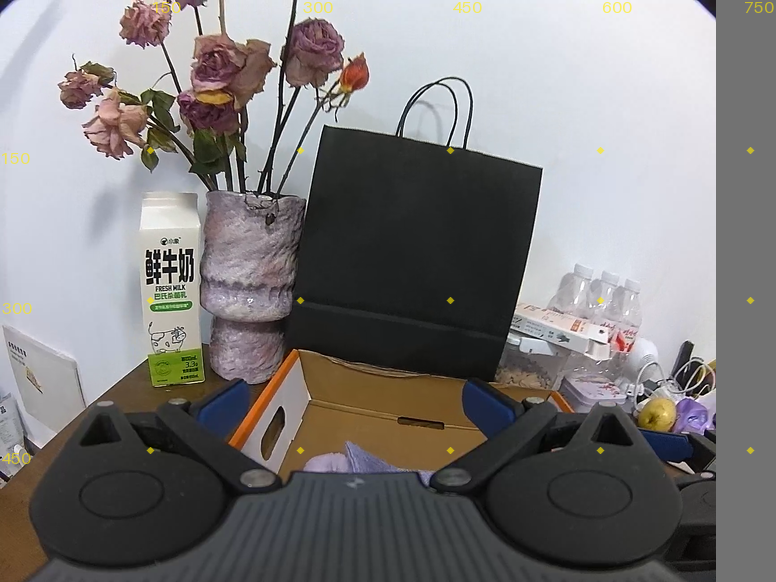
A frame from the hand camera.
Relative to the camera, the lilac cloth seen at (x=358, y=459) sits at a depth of 0.245 meters.
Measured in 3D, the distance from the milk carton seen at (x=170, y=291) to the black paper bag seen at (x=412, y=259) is 0.278 meters.
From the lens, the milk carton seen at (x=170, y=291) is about 0.343 meters away.
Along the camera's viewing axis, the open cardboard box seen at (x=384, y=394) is 0.388 meters out.
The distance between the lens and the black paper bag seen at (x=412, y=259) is 0.362 meters.
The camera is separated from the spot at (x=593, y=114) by 0.387 meters.
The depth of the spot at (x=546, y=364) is 0.393 meters.
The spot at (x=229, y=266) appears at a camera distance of 0.358 meters.
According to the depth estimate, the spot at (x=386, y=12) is 0.374 meters from the camera.
